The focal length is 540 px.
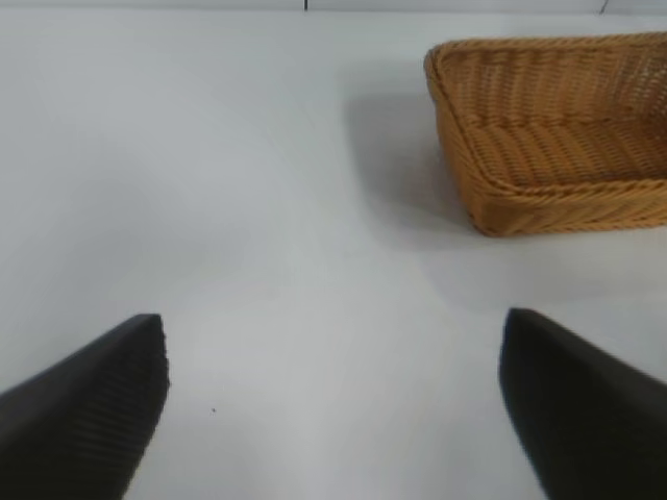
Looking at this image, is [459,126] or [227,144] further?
[227,144]

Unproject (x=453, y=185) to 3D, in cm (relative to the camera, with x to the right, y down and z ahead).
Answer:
(10.5, -4.5, 50.2)

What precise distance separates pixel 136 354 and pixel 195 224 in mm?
355

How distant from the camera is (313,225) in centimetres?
46.1

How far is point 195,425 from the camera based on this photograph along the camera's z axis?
14.09 inches

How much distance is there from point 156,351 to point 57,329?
1.037 ft

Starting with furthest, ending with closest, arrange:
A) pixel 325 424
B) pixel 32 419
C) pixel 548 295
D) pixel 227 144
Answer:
1. pixel 227 144
2. pixel 548 295
3. pixel 325 424
4. pixel 32 419

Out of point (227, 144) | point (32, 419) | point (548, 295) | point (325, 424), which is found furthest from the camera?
point (227, 144)

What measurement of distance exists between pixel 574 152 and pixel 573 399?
1.598ft

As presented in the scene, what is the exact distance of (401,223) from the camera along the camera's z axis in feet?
1.542

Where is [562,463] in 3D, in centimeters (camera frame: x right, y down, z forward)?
(4.0, 4.1, 9.9)

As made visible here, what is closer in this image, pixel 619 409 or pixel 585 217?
pixel 619 409

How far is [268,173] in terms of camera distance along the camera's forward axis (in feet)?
1.629

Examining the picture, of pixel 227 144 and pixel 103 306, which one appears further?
pixel 227 144

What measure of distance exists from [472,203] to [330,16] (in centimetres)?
35.3

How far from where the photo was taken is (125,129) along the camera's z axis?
519 mm

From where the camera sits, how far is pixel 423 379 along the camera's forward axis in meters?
0.387

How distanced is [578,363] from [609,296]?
1.275 feet

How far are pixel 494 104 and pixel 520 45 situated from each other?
58 millimetres

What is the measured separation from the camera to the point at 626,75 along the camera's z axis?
0.542m

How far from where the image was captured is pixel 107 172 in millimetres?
482

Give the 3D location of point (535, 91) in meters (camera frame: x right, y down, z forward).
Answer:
(0.193, -0.142, 0.542)

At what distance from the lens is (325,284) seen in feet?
1.399
